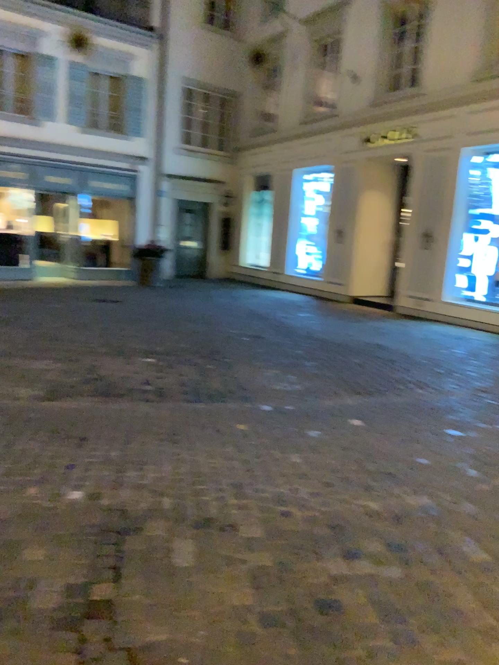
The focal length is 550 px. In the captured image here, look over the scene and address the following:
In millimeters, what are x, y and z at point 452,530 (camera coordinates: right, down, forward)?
(955, 960, 2590)

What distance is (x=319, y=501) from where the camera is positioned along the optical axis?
2.81 m

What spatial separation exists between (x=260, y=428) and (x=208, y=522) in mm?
1357

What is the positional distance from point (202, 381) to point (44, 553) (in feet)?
9.18

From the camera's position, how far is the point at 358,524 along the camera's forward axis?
2594 millimetres

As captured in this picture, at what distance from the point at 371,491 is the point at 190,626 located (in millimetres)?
1371

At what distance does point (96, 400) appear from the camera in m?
4.28

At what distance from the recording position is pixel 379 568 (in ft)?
7.41

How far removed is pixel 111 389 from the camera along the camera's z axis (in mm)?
4578

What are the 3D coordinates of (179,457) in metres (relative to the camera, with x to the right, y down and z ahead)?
(-0.41, 0.78, 3.27)

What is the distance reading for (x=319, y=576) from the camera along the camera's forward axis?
2.20m

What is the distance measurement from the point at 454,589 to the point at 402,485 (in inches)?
35.4

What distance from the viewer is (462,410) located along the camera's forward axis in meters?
4.40

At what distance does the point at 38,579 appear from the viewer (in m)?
2.08

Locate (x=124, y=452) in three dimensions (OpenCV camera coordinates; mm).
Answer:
(-738, 757, 3297)

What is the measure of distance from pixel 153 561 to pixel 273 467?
1.10 meters

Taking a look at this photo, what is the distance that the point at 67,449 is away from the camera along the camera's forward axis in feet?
10.8
